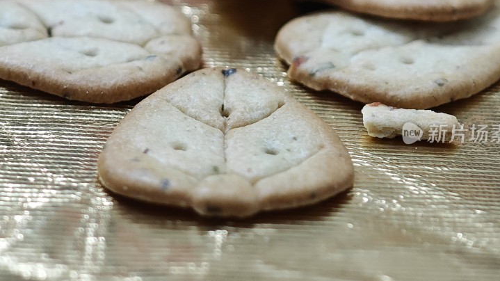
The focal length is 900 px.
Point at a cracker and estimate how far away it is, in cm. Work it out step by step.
Pixel: (224, 147)
Edges: (107, 143), (347, 154)
Apparent span = √((347 − 107)² + (154 − 143)²) = 240 px
Real span ≈ 4.3 cm
Depth = focal length × real span / apparent span = 900 × 4.3 / 240 = 16.1 cm
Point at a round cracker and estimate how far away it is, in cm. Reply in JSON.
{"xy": [400, 56], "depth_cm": 18.5}
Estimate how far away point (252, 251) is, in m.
0.150
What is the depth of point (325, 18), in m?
0.196
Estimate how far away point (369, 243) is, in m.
0.152
